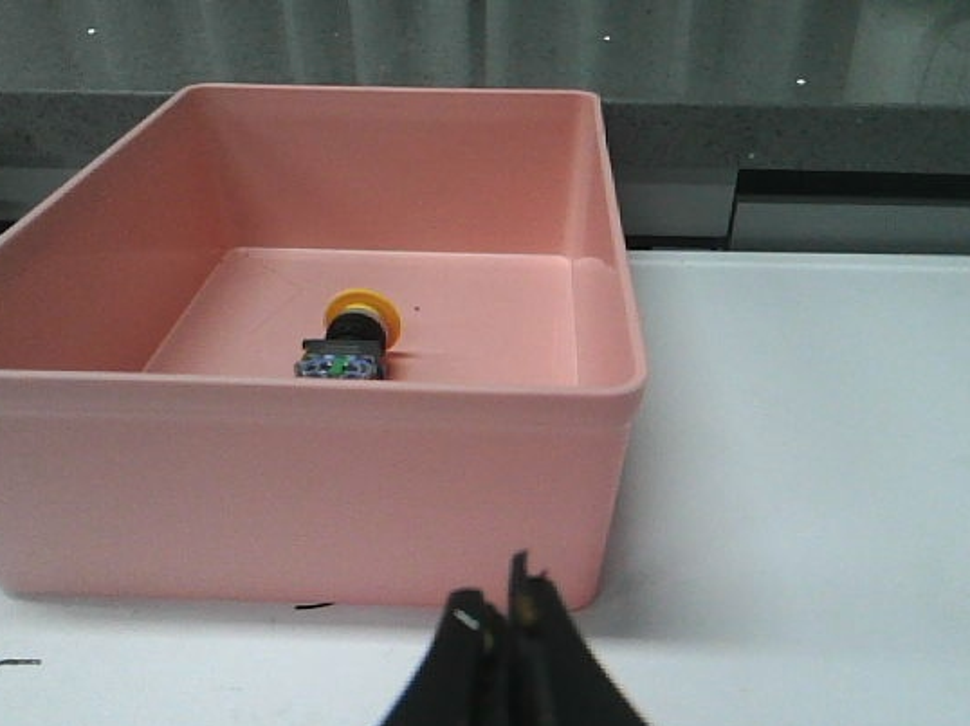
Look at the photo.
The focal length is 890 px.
> So if I just push forward from here, do I pass within 4cm of the pink bin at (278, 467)?
[1] No [2] Yes
[1]
> distance from camera to the button?
[1] 27.8cm [2] 41.1cm
[2]
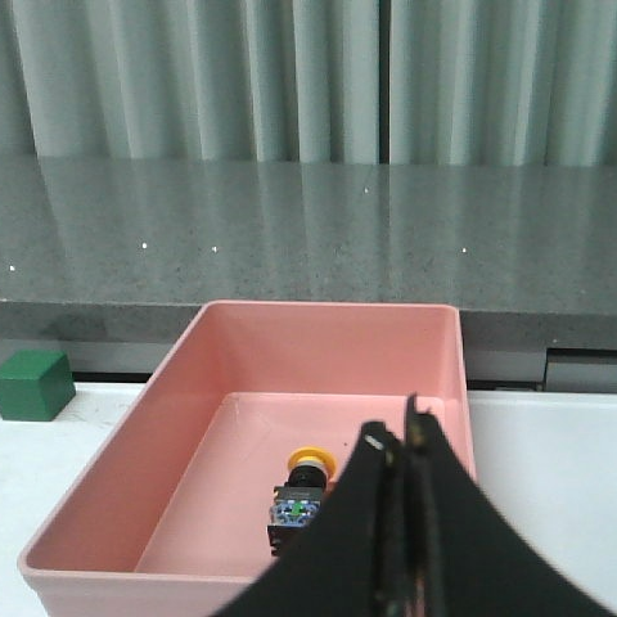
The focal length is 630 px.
> distance from camera to the pink bin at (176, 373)?
[1] 30.0cm [2] 51.8cm
[2]
